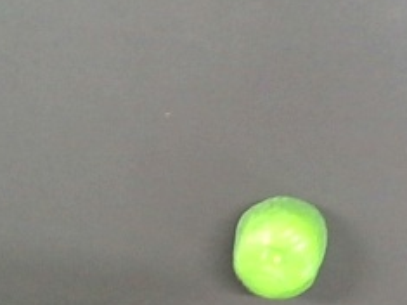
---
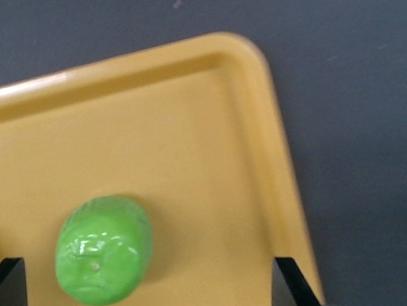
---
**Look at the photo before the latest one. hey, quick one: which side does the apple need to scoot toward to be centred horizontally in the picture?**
Left.

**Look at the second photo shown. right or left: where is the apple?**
Left.

